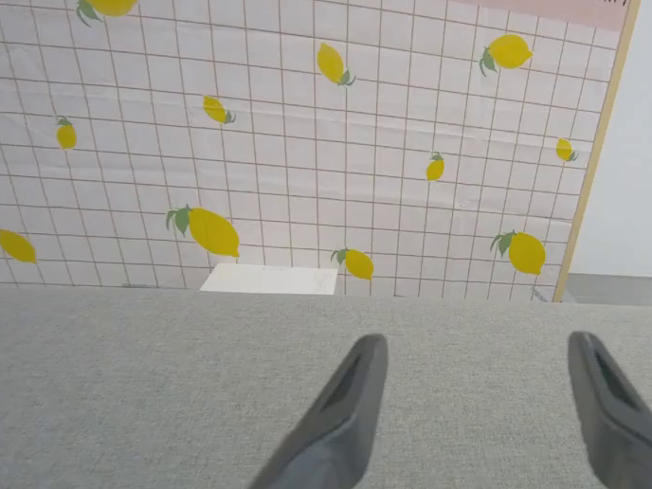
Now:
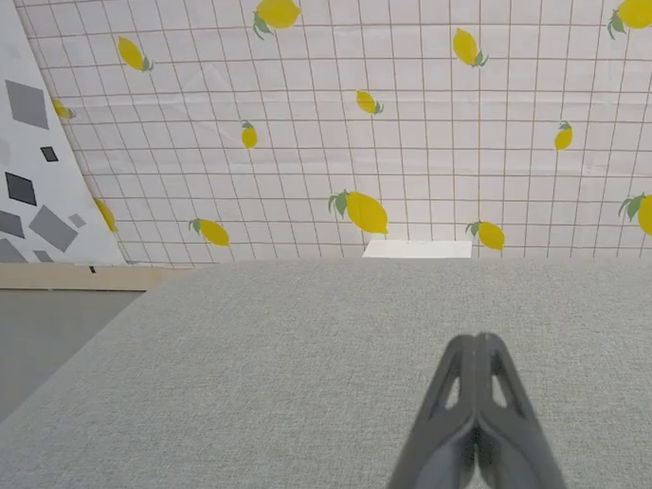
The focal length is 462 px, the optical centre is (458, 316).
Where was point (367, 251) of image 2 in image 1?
[212, 276]
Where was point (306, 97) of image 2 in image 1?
[141, 96]
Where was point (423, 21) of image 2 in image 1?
[283, 30]
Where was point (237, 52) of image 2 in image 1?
[53, 35]
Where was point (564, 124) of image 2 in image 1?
[435, 155]
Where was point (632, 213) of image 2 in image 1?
[503, 249]
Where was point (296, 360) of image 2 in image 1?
[21, 440]
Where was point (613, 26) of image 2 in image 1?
[484, 63]
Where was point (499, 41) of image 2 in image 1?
[368, 62]
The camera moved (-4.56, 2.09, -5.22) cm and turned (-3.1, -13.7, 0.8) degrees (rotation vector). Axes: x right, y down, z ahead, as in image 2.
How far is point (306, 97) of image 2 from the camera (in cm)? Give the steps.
In image 1: (141, 96)
Lens distortion: too large to triangulate
Estimated depth ≈ 83.2 cm
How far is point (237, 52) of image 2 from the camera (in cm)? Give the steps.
In image 1: (53, 35)
Lens distortion: too large to triangulate
Estimated depth ≈ 79.2 cm
